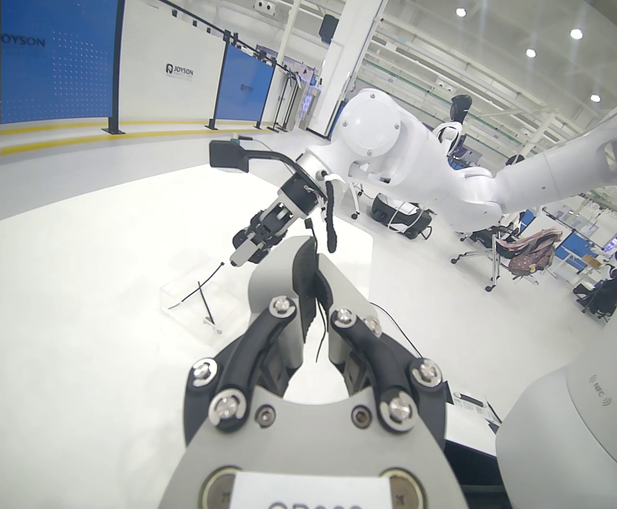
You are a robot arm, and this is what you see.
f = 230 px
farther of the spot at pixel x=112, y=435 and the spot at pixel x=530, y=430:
The spot at pixel x=530, y=430
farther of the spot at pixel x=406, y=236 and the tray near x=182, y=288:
The spot at pixel x=406, y=236
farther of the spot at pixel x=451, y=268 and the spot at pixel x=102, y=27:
The spot at pixel x=451, y=268
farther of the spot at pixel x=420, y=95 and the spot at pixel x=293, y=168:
The spot at pixel x=420, y=95
